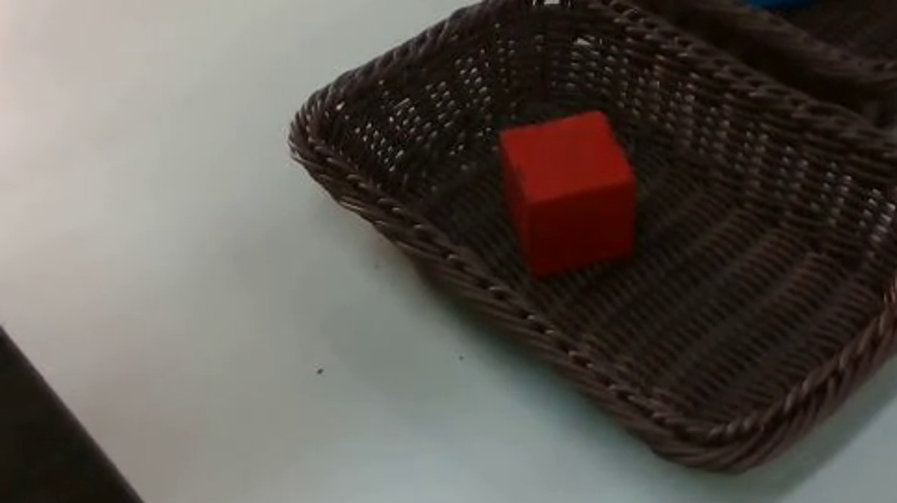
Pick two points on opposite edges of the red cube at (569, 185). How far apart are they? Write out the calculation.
Physical size ≈ 6.7 cm
Opposite edges: (556, 121), (586, 264)
Size in pixels = sqrt((586 - 556)^2 + (264 - 121)^2) = 146 px
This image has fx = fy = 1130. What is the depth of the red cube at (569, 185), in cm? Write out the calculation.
Distance = focal length * physical size / size in pixels = 1130 * 6.7 / 146 = 51.9 cm
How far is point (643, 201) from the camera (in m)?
0.562
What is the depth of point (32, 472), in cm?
144.5
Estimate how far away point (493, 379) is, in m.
0.510
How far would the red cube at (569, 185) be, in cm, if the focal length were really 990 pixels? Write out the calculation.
Distance = focal length * physical size / size in pixels = 990 * 6.7 / 146 = 45.4 cm
